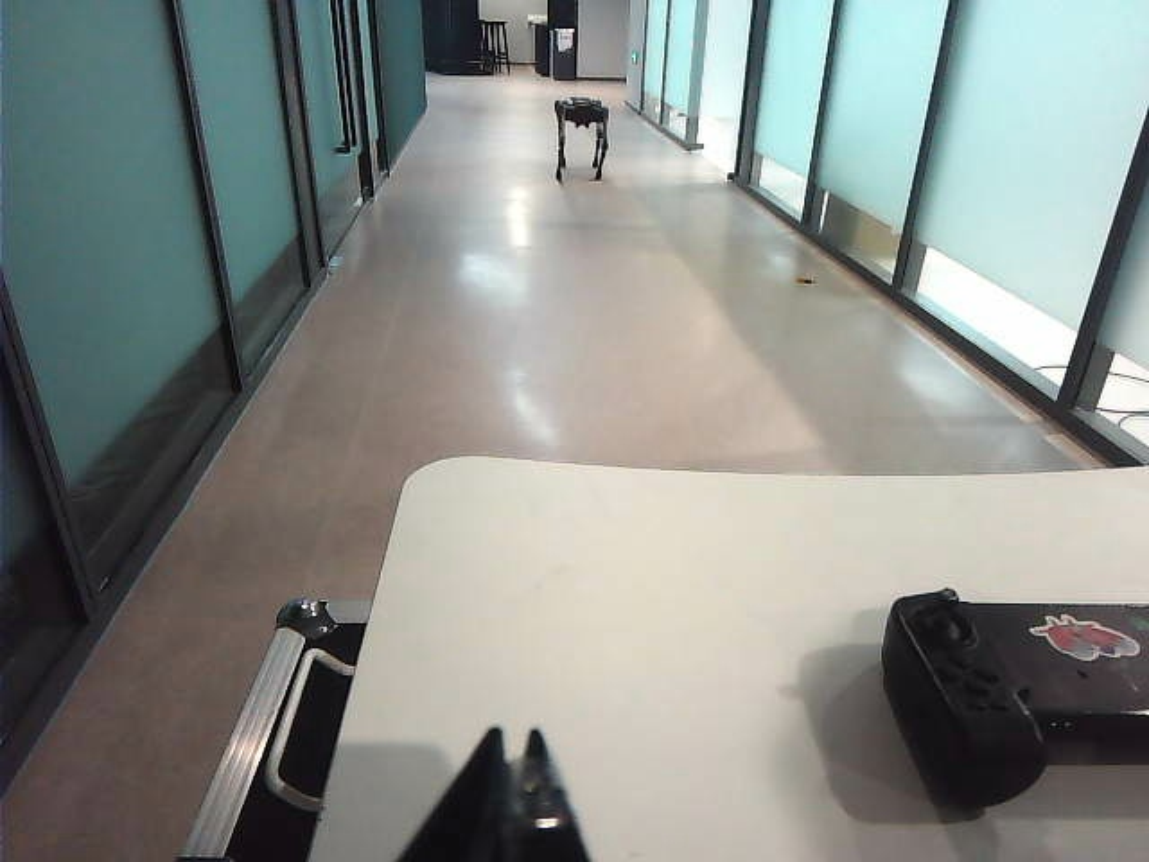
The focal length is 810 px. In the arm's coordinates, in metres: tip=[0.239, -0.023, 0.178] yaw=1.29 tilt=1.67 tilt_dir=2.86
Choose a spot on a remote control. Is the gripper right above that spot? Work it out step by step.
Remote control: at (1006, 690)
Spot straight below the gripper: below the picture
Gap right in the picture ≈ 0.191 m
Gap up in the picture ≈ 0.218 m
Picture right, in the arm's axes = (cos(yaw), sin(yaw)) = (cos(1.29), sin(1.29)) = (0.277, 0.961)
Picture up, in the arm's axes = (-sin(yaw), cos(yaw)) = (-0.961, 0.277)
Move = gap right × picture right + gap up × picture up = 0.191 × (0.277, 0.961) + 0.218 × (-0.961, 0.277) = (-0.157, 0.244) m
Target = tip + move = (0.239, -0.023) + (-0.157, 0.244) = (0.082, 0.221) m
Length of the move = √((-0.157)² + 0.244²) = 0.290 m
Lined up (within 0.02 m)? 0.290 ≥ 0.02, so no
